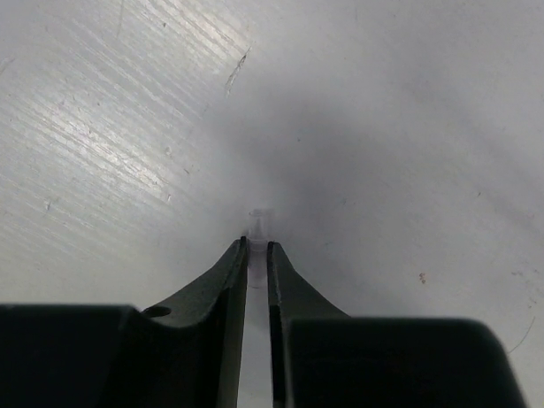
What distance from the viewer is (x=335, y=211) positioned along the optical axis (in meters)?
0.151

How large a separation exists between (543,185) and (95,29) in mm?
196

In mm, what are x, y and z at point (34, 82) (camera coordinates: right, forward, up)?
(-87, 126, 45)

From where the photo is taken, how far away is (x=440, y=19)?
13.0 cm

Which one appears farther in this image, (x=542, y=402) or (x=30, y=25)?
(x=542, y=402)

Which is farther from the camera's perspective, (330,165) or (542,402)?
(542,402)

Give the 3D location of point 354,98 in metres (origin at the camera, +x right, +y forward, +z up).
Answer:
(0.032, 0.137, 0.042)

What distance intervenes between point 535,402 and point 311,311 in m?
0.207

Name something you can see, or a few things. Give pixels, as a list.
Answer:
- small clear pen cap [258,221]

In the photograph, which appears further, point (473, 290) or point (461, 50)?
point (473, 290)

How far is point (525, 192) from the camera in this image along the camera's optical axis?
155 millimetres

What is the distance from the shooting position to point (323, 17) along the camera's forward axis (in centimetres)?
12.7

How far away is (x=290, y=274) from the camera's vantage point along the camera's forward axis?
0.340 ft

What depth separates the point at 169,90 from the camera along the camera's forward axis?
0.131 m

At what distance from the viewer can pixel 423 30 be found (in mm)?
131

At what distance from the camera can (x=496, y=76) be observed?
0.454 feet

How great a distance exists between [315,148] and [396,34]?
52 millimetres

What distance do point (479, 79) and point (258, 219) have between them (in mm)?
106
